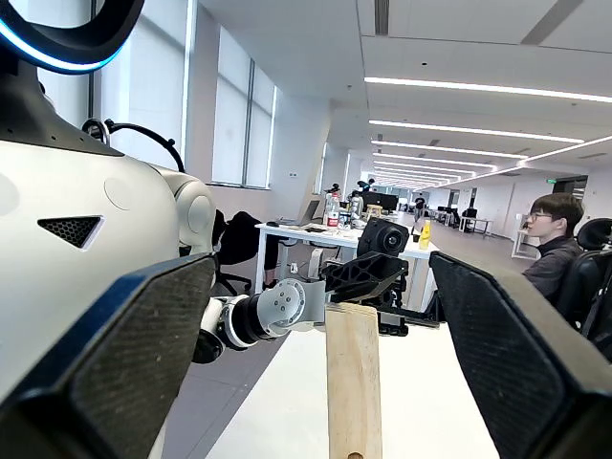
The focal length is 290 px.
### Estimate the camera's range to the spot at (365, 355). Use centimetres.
27.1 cm.

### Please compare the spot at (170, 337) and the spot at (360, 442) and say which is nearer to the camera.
The spot at (170, 337).

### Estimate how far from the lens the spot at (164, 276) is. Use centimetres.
6.6 cm.

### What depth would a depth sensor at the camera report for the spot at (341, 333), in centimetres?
27.3 cm.

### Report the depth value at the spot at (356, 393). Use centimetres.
26.7 cm.

